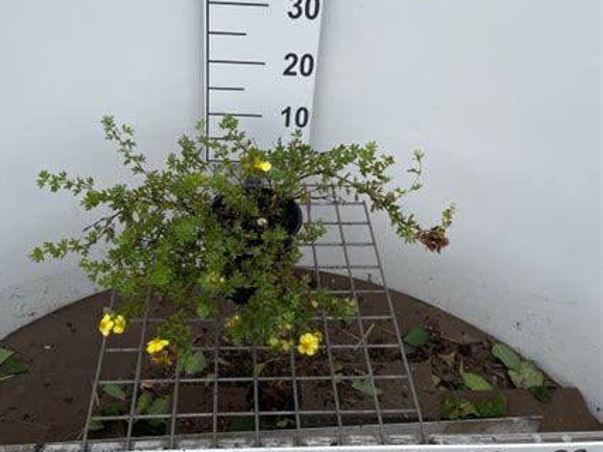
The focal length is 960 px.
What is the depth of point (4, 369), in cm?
133.9
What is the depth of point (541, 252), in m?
1.320
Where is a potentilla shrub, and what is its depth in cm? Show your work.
Position in the image: (226, 235)
Opposite edges: (31, 256), (451, 209)
Apparent span = √((451 − 31)² + (256 − 209)²) = 423 px
Actual span ≈ 48.8 cm
Depth = focal length × actual span ÷ apparent span = 960 × 48.8 ÷ 423 = 110.8 cm
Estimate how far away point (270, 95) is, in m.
1.214
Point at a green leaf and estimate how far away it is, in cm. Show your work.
Position in the image: (473, 408)
Opposite edges: (441, 410), (507, 407)
Apparent span = √((507 − 441)² + (410 − 407)²) = 66 px
Actual span ≈ 8.9 cm
Depth = focal length × actual span ÷ apparent span = 960 × 8.9 ÷ 66 = 129.5 cm
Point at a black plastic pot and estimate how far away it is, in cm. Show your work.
Position in the image: (285, 222)
Opposite edges: (235, 302), (287, 199)
Apparent span = √((287 − 235)² + (302 − 199)²) = 115 px
Actual span ≈ 14.3 cm
Depth = focal length × actual span ÷ apparent span = 960 × 14.3 ÷ 115 = 119.4 cm
